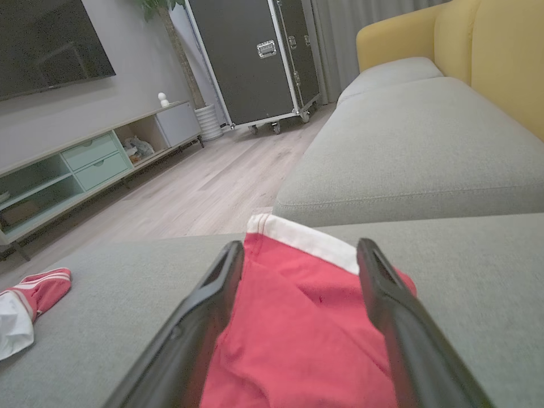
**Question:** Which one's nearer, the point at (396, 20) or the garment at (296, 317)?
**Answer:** The garment at (296, 317).

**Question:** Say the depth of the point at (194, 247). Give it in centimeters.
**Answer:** Approx. 45 cm.

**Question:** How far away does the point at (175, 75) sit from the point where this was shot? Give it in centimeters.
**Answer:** Approx. 339 cm.

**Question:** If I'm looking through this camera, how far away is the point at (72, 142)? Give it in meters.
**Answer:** Approx. 1.94 m.

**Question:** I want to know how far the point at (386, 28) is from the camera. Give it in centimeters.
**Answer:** Approx. 227 cm.

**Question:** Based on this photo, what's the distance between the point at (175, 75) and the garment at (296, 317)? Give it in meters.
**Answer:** Approx. 3.73 m.

